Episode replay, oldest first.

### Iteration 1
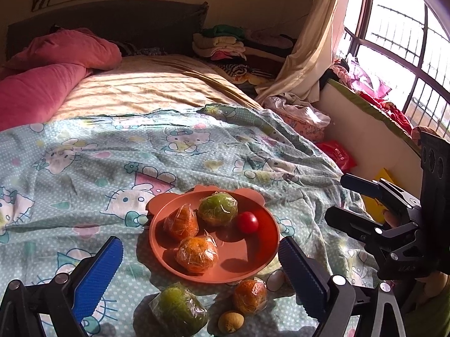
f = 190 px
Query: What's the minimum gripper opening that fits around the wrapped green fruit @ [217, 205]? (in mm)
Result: 50 millimeters.
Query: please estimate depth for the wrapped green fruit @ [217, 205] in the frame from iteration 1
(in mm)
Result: 232 millimeters.

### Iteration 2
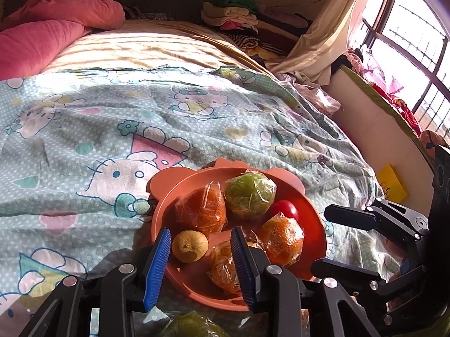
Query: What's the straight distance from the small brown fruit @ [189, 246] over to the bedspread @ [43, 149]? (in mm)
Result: 173 millimeters.
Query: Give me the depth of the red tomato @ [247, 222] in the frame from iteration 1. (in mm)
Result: 237 millimeters.
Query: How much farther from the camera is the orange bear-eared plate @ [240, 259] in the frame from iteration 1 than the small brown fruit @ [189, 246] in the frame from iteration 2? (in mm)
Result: 85 millimeters.
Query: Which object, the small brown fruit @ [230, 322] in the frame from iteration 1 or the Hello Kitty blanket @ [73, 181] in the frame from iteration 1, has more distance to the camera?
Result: The Hello Kitty blanket.
